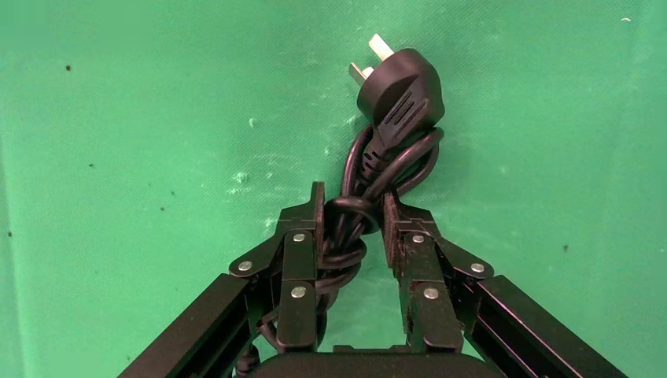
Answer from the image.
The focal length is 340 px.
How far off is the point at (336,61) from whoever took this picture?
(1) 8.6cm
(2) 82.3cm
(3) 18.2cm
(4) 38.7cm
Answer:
(3) 18.2cm
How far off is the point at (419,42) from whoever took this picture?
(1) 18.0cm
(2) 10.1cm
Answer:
(1) 18.0cm
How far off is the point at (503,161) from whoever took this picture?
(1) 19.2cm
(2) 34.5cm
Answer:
(1) 19.2cm
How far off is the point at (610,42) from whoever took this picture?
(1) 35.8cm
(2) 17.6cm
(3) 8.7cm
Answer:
(2) 17.6cm
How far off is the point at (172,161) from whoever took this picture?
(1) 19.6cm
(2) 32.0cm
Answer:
(1) 19.6cm
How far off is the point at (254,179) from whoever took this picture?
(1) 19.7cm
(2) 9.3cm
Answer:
(1) 19.7cm
